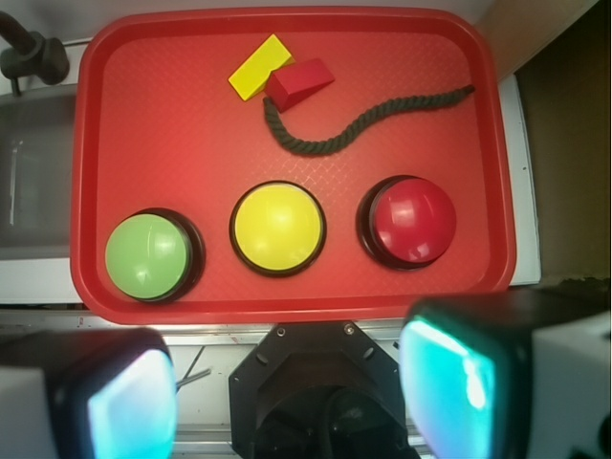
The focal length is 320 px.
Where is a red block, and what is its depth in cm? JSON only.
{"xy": [298, 82], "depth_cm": 29.1}
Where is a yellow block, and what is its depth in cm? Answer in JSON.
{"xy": [258, 67], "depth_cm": 29.5}
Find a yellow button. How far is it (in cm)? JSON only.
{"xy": [276, 227], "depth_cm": 25.9}
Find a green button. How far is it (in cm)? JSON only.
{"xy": [148, 257], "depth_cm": 25.0}
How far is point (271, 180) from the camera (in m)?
0.300
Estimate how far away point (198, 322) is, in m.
0.278
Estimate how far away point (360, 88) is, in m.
0.309
